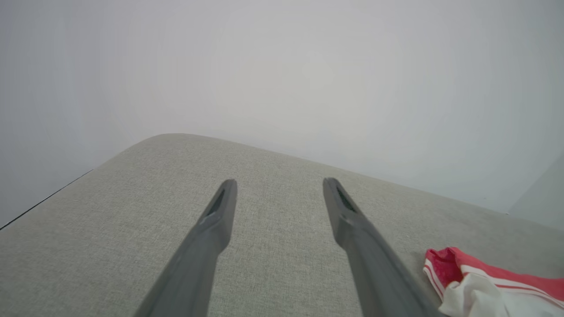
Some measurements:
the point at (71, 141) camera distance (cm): 66.1
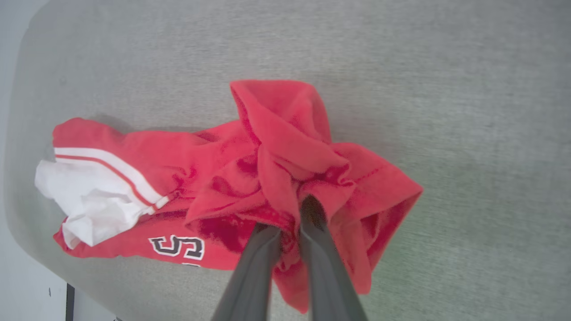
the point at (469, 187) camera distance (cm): 13.0
